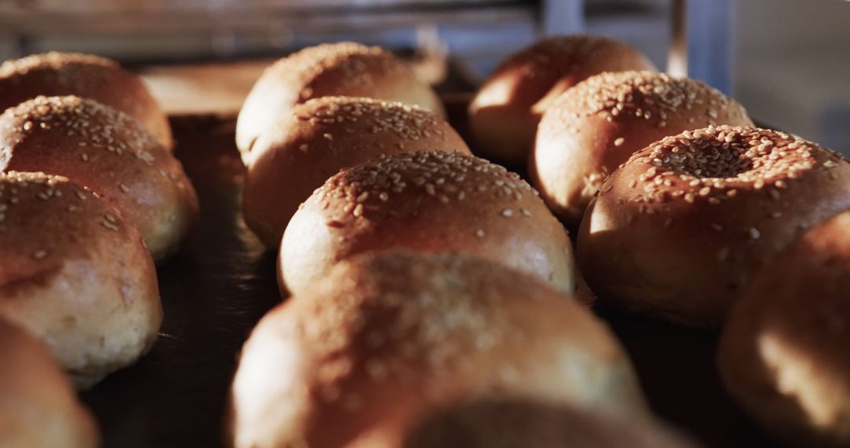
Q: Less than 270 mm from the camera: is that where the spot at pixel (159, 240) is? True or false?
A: False
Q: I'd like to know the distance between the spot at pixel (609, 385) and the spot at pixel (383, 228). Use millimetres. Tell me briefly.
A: ~119 mm
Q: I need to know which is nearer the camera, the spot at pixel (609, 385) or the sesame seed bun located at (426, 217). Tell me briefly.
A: The spot at pixel (609, 385) is nearer the lens.
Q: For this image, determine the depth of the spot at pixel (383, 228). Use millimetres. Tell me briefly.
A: Close to 487 mm.
